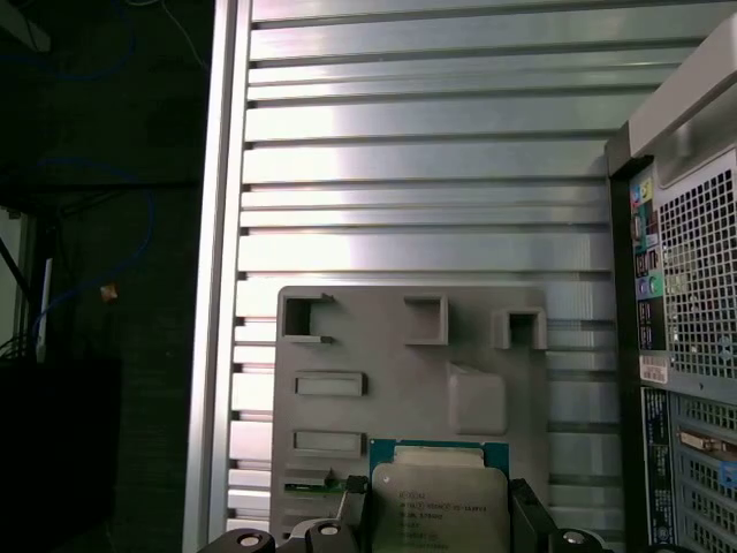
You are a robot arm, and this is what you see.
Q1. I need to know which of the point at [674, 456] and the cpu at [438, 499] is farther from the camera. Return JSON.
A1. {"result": "point at [674, 456]"}

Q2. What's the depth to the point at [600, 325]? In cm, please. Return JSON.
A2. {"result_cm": 36}

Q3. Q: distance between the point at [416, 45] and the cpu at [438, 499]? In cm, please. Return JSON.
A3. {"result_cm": 38}

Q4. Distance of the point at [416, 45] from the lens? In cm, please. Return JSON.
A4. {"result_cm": 40}

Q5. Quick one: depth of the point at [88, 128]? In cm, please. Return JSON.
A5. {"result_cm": 140}

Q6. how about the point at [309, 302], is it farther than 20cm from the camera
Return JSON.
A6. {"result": true}

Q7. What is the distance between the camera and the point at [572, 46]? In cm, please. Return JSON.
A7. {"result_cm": 39}

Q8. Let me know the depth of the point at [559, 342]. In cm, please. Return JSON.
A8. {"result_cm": 37}

